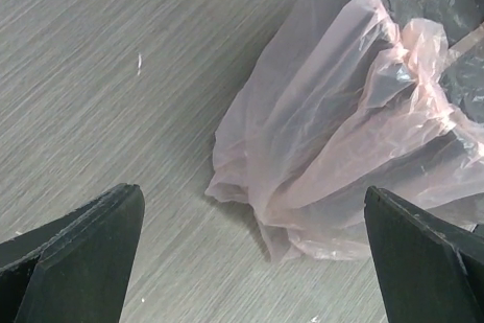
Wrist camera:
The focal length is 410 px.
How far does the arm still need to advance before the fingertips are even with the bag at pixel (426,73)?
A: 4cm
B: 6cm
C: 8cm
A
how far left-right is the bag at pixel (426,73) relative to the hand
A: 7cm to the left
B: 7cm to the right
B
